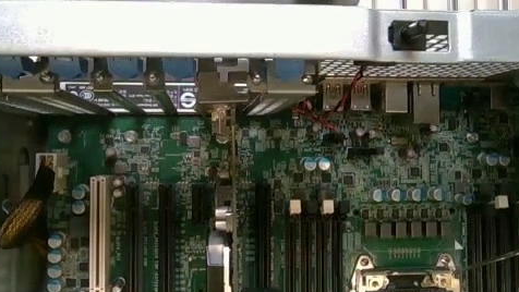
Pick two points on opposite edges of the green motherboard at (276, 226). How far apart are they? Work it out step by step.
Actual size ≈ 27.4 cm
Endpoints: (49, 227), (465, 226)
Size in pixels = √((465 - 49)² + (227 - 226)²) = 416 px
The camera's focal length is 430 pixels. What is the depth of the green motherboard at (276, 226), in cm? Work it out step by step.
Depth = focal length · actual size / size in pixels = 430 · 27.4 / 416 = 28.3 cm
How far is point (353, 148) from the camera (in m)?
0.283
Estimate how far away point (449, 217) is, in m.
0.288
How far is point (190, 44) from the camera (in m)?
0.127
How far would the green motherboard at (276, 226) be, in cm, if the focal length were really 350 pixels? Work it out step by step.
Depth = focal length · actual size / size in pixels = 350 · 27.4 / 416 = 23.1 cm
